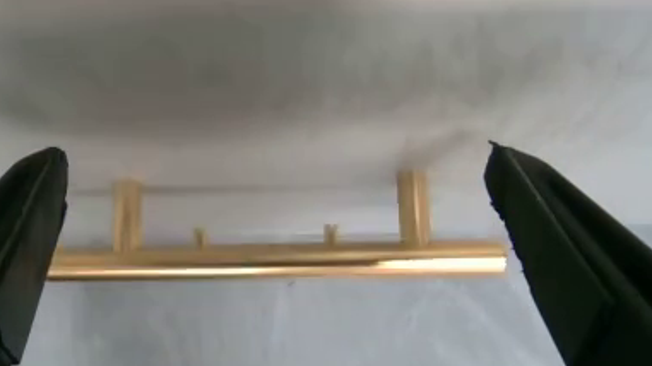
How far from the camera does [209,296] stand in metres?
0.604

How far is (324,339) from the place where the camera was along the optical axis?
0.609 m

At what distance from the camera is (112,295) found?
598 millimetres

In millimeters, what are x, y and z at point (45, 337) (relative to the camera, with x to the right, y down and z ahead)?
(-315, 175, 587)

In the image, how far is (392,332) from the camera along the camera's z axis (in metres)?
0.615

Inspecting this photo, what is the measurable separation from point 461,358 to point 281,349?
0.189 metres

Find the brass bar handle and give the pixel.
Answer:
[276,265]

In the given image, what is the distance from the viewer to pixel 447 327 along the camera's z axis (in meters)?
0.619

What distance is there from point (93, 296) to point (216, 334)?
146mm

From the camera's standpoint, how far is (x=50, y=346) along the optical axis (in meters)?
0.588

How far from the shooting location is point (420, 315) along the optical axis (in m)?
0.619

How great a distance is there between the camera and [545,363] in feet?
2.036

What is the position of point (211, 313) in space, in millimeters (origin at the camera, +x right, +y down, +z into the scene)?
(-127, 145, 603)
